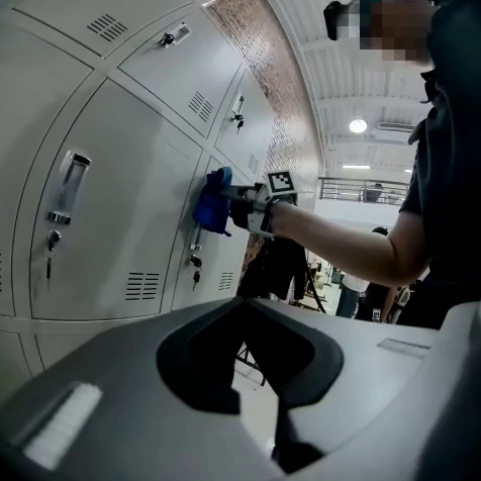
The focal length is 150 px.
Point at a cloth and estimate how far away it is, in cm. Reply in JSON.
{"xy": [215, 201], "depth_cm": 36.1}
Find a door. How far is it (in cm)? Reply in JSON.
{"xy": [122, 220], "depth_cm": 23.0}
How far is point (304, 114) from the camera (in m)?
2.915
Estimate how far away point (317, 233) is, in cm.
30.6
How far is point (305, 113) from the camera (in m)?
2.975
